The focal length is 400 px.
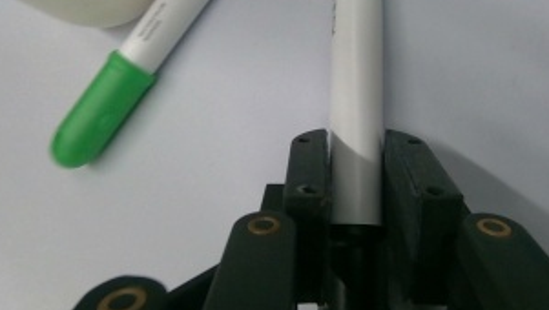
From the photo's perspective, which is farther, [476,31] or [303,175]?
[476,31]

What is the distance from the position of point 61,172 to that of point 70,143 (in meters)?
0.03

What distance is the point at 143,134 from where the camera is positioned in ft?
0.52

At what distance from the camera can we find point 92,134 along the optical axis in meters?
0.15

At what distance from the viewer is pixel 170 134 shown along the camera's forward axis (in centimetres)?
15.1

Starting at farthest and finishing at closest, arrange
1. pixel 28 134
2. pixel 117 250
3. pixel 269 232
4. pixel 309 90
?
1. pixel 28 134
2. pixel 117 250
3. pixel 309 90
4. pixel 269 232

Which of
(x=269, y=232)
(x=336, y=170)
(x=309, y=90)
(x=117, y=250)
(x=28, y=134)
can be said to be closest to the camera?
(x=269, y=232)

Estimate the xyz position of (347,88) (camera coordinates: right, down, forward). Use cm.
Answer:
(1.8, -1.6, 9.3)

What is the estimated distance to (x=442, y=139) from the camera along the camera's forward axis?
0.11 m

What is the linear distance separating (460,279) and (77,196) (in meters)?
0.15

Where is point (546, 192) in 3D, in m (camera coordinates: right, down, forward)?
(0.070, 0.010, 0.096)

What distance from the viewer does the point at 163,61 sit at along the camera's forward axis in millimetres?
155

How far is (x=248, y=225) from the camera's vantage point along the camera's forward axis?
0.232 ft

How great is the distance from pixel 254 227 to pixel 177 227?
3.10 inches

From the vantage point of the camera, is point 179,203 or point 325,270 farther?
point 179,203

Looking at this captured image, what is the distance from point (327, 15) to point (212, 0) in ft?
0.16

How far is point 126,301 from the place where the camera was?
2.31 inches

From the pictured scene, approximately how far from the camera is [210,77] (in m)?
0.15

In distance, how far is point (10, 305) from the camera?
17.0 cm

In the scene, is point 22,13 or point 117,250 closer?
point 117,250

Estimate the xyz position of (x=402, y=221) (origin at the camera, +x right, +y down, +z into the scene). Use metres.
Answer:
(0.025, 0.013, 0.075)

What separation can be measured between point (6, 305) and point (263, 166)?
122mm

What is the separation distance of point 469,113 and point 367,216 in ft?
0.15
